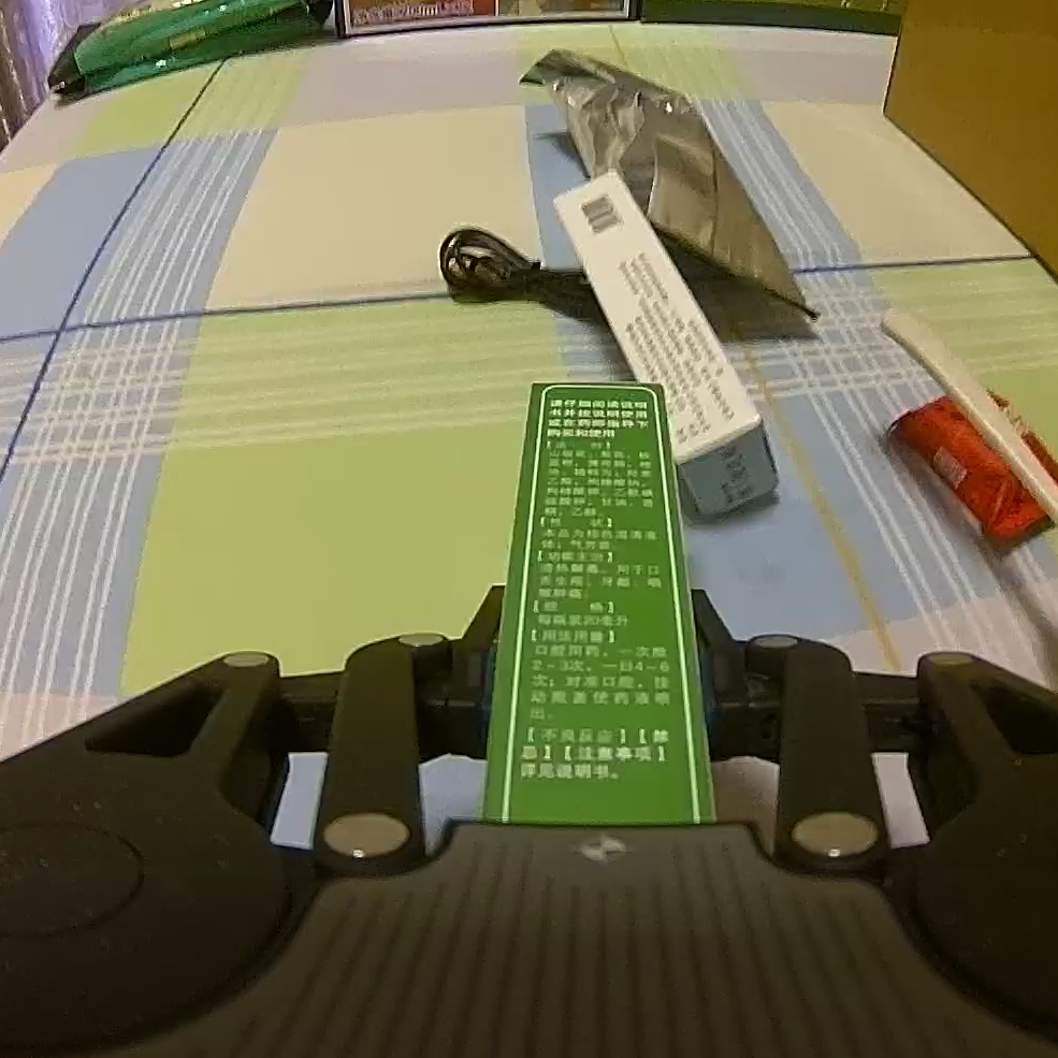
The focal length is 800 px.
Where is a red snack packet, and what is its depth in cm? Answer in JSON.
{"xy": [964, 464], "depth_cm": 24.9}
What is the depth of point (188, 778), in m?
0.063
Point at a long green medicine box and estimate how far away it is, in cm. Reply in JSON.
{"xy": [598, 574], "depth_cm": 12.4}
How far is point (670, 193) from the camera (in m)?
0.283
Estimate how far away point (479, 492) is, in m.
0.249
